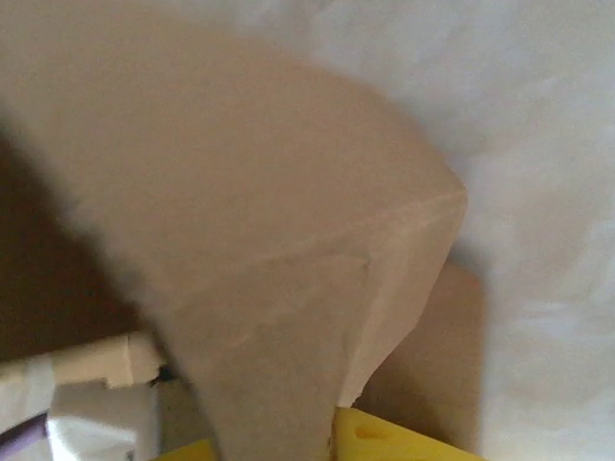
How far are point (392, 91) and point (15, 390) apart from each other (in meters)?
0.386

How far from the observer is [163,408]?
0.125m

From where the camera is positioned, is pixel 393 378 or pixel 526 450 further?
pixel 393 378

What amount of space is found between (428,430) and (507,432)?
32mm

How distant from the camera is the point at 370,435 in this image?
0.078m

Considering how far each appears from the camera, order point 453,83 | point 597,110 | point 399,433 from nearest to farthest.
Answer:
point 399,433 < point 597,110 < point 453,83

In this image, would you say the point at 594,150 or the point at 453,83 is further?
the point at 453,83

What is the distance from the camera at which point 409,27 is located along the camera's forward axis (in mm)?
180

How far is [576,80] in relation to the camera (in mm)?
154

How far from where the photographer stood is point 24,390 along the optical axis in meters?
0.372

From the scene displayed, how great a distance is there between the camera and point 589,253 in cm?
15.7

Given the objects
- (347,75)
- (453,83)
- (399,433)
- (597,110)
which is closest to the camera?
(399,433)

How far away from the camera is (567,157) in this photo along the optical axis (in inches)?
6.21

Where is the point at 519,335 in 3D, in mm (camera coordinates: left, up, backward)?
(-80, -39, -172)

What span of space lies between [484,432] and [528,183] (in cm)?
10.0

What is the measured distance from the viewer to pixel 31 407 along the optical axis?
370 millimetres

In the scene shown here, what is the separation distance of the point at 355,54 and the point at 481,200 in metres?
0.078

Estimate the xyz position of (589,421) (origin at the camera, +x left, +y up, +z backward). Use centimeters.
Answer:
(-10.2, -6.9, -16.2)

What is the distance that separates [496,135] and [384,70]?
0.051 m

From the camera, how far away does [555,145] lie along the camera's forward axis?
0.159m

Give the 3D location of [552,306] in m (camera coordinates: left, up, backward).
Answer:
(-0.089, -0.028, -0.165)

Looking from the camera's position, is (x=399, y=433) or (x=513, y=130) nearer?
(x=399, y=433)
